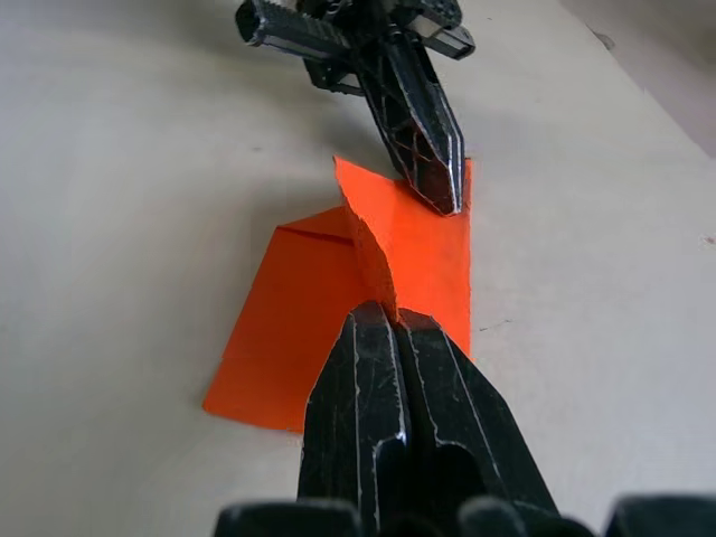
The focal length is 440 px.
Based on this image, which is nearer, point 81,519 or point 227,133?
point 81,519

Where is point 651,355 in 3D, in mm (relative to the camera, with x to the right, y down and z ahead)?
(111, 34, 164)

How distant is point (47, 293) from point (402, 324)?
103mm

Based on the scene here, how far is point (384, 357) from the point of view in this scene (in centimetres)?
7.1

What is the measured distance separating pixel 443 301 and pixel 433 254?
0.019 m

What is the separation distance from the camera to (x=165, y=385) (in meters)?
0.115

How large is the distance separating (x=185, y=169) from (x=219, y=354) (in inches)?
2.89

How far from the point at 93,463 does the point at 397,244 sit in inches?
4.27

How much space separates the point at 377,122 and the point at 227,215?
66mm

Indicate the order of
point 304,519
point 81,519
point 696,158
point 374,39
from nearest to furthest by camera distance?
point 304,519, point 81,519, point 374,39, point 696,158

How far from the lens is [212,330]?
126 mm

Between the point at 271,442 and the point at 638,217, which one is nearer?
the point at 271,442

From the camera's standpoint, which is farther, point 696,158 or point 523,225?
point 696,158

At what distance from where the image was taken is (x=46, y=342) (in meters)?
0.113

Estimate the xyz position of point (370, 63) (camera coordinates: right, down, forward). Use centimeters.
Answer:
(0.4, -7.4, 15.9)

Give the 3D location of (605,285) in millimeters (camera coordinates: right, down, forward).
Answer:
(102, 8, 179)

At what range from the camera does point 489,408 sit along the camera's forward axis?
0.214 feet

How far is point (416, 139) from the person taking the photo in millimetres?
156

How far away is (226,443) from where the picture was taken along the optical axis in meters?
0.110

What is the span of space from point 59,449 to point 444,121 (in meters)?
0.150

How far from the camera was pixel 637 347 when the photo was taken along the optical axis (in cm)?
16.5

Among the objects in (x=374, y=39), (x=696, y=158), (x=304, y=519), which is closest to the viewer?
(x=304, y=519)

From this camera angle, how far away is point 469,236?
0.572ft
